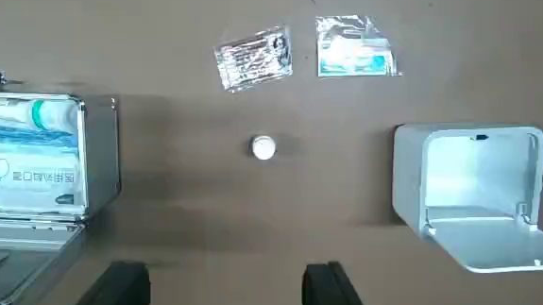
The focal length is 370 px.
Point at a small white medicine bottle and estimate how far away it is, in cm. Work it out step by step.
Pixel: (264, 146)
Opposite edges: (262, 135), (262, 160)
Span in the image = 160 - 135 = 25 px
Physical span ≈ 3.6 cm
Depth = focal length · physical span / span in the image = 370 · 3.6 / 25 = 53.3 cm
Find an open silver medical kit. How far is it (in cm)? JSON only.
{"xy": [95, 153], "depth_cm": 48.9}
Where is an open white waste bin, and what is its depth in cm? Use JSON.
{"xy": [473, 198], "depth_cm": 55.9}
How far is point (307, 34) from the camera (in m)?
0.530
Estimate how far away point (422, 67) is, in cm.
53.4
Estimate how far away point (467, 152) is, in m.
0.546
